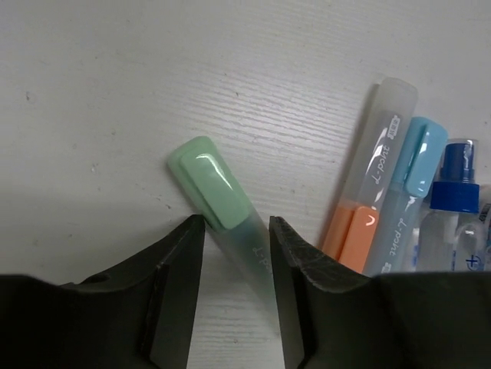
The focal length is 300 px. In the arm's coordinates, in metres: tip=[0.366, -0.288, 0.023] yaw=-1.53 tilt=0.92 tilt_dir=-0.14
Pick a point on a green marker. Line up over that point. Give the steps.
Green marker: pixel (211, 181)
Where the gripper would land: (235, 221)
Gap right in the picture ~ -0.013 m
Gap up in the picture ~ 0.020 m
Picture right, in the arm's axes = (cos(yaw), sin(yaw)) = (cos(-1.53), sin(-1.53)) = (0.041, -0.999)
Picture up, in the arm's axes = (-sin(yaw), cos(yaw)) = (0.999, 0.041)
Move = gap right * picture right + gap up * picture up = -0.013 * (0.041, -0.999) + 0.020 * (0.999, 0.041) = (0.019, 0.014) m
Goal = tip + move = (0.366, -0.288) + (0.019, 0.014) = (0.385, -0.274) m
Length of the move = sqrt(0.019**2 + 0.014**2) = 0.024 m
Lined up before moving (within 0.02 m)? 0.024 >= 0.02, so no
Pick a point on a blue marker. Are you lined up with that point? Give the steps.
Blue marker: pixel (420, 158)
Where the gripper would land: (235, 221)
Gap right in the picture ~ 0.099 m
Gap up in the picture ~ 0.032 m
Picture right, in the arm's axes = (cos(yaw), sin(yaw)) = (cos(-1.53), sin(-1.53)) = (0.041, -0.999)
Picture up, in the arm's axes = (-sin(yaw), cos(yaw)) = (0.999, 0.041)
Move = gap right * picture right + gap up * picture up = 0.099 * (0.041, -0.999) + 0.032 * (0.999, 0.041) = (0.036, -0.098) m
Goal = tip + move = (0.366, -0.288) + (0.036, -0.098) = (0.402, -0.386) m
Length of the move = sqrt(0.036**2 + (-0.098)**2) = 0.104 m
Lined up (within 0.02 m)? 0.104 >= 0.02, so no
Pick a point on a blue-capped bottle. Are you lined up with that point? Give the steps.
Blue-capped bottle: pixel (453, 223)
Where the gripper would land: (235, 221)
Gap right in the picture ~ 0.116 m
Gap up in the picture ~ -0.003 m
Picture right, in the arm's axes = (cos(yaw), sin(yaw)) = (cos(-1.53), sin(-1.53)) = (0.041, -0.999)
Picture up, in the arm's axes = (-sin(yaw), cos(yaw)) = (0.999, 0.041)
Move = gap right * picture right + gap up * picture up = 0.116 * (0.041, -0.999) + (-0.003) * (0.999, 0.041) = (0.002, -0.116) m
Goal = tip + move = (0.366, -0.288) + (0.002, -0.116) = (0.368, -0.404) m
Length of the move = sqrt(0.002**2 + (-0.116)**2) = 0.116 m
Lined up (within 0.02 m)? 0.116 >= 0.02, so no
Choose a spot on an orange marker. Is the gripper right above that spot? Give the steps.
Orange marker: pixel (368, 184)
Where the gripper would land: (235, 221)
Gap right in the picture ~ 0.071 m
Gap up in the picture ~ 0.018 m
Picture right, in the arm's axes = (cos(yaw), sin(yaw)) = (cos(-1.53), sin(-1.53)) = (0.041, -0.999)
Picture up, in the arm's axes = (-sin(yaw), cos(yaw)) = (0.999, 0.041)
Move = gap right * picture right + gap up * picture up = 0.071 * (0.041, -0.999) + 0.018 * (0.999, 0.041) = (0.021, -0.070) m
Goal = tip + move = (0.366, -0.288) + (0.021, -0.070) = (0.387, -0.358) m
Length of the move = sqrt(0.021**2 + (-0.070)**2) = 0.073 m
Lined up (within 0.02 m)? 0.073 >= 0.02, so no
